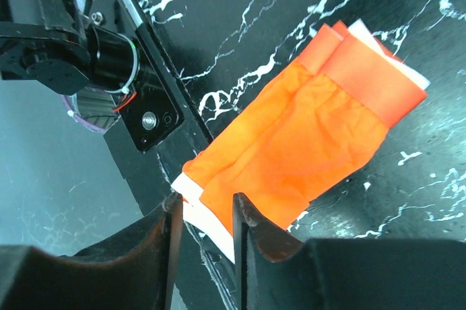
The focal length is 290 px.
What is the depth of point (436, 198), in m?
0.205
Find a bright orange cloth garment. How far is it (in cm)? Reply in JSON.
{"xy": [305, 136], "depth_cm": 21.2}
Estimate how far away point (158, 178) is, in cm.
32.6
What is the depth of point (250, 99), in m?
0.270
